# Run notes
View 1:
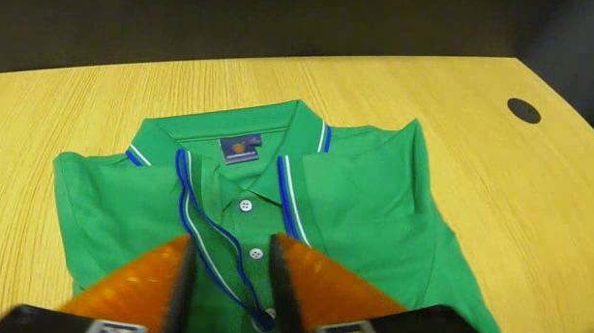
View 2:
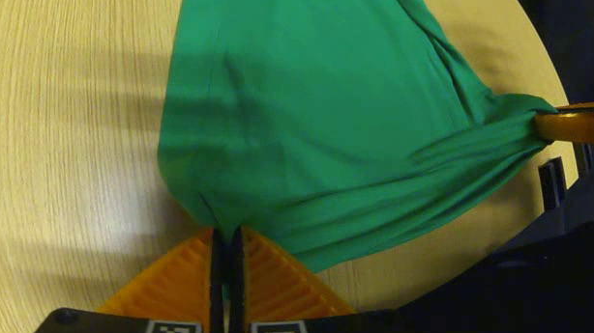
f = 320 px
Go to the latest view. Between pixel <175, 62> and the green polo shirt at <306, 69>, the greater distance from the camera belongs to the green polo shirt at <306, 69>.
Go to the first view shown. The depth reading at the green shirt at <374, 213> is 0.215 metres.
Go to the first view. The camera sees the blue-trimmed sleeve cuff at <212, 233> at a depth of 0.187 metres.
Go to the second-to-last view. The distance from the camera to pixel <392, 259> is 0.191 metres.
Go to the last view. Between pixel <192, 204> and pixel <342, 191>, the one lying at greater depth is pixel <342, 191>.
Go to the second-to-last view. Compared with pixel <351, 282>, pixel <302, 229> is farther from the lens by 0.092 metres.
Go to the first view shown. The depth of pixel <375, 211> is 0.216 metres.
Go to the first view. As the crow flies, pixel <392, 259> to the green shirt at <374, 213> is 0.040 metres.
